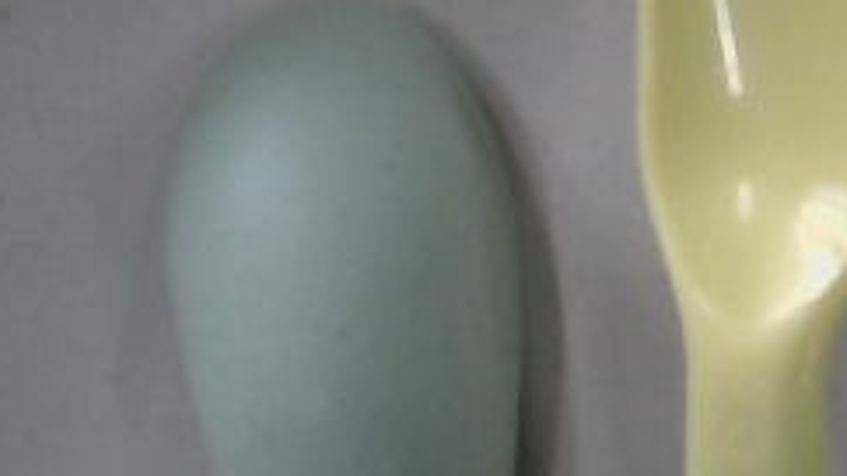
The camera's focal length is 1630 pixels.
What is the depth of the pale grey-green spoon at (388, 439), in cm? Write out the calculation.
Actual size ≈ 3.2 cm
Opposite edges: (204, 439), (523, 439)
Size in pixels = 523 - 204 = 319 px
Depth = focal length * actual size / size in pixels = 1630 * 3.2 / 319 = 16.4 cm
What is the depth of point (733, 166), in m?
0.152
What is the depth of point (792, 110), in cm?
15.1
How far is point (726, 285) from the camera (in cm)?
15.1
